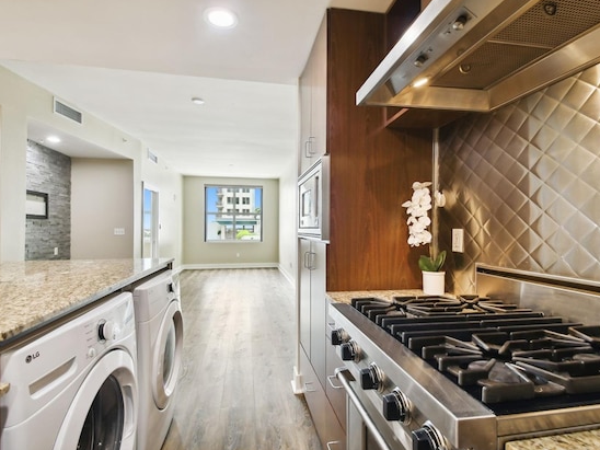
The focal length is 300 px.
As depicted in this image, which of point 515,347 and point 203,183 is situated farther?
point 203,183

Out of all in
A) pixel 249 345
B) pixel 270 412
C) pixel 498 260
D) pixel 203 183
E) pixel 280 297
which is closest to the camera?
pixel 498 260

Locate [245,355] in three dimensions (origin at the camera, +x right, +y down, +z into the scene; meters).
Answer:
(-0.52, 1.25, 2.93)

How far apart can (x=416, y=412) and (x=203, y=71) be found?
2380 millimetres

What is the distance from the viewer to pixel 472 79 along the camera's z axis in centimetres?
120

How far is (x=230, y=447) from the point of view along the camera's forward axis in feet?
5.70

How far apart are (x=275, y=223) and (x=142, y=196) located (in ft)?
13.7

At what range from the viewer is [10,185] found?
2.87m

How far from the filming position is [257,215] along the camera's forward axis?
878 cm

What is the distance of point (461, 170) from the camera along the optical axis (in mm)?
1554

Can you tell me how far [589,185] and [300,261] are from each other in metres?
1.61

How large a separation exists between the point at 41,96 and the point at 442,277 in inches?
160

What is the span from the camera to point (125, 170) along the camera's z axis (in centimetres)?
490

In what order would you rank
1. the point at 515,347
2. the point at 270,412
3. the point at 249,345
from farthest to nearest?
the point at 249,345 → the point at 270,412 → the point at 515,347

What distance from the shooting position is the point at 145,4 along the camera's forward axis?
1535mm

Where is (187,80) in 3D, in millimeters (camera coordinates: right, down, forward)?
(-1052, -1353, 2833)

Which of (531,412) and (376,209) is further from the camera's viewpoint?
(376,209)

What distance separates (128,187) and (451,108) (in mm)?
4985

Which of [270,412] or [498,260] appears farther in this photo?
[270,412]

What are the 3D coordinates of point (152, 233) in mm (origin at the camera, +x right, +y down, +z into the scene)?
(-2893, 170, 5959)

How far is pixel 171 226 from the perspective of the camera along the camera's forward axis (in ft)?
23.1

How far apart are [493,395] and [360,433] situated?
60 centimetres

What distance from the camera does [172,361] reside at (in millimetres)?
1952
